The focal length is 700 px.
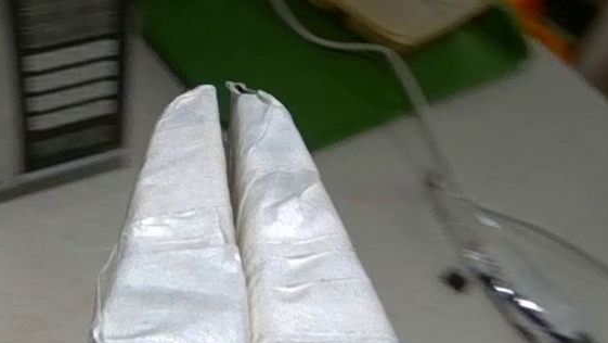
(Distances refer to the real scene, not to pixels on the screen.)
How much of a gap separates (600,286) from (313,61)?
0.343 m

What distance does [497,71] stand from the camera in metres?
0.825

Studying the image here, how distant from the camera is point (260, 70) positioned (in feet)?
2.476

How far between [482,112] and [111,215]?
0.403m

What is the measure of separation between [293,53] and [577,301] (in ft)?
1.185

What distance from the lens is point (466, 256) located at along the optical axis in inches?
25.44

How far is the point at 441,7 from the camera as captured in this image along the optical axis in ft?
2.819

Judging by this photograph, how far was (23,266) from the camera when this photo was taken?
1.762ft

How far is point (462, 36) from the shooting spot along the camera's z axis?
84.9 cm

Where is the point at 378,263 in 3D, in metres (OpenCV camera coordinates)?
(0.059, 0.076, 0.620)

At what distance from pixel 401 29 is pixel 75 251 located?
1.467ft

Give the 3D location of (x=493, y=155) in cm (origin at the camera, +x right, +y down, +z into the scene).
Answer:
(17.8, -1.7, 73.4)

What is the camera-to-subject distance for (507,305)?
0.620m

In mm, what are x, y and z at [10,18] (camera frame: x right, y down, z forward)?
(-184, -96, 413)

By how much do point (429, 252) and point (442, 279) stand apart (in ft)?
0.091

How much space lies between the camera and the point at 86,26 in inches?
17.56

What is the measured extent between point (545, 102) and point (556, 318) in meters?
0.269

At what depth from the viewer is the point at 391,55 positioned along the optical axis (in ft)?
2.625
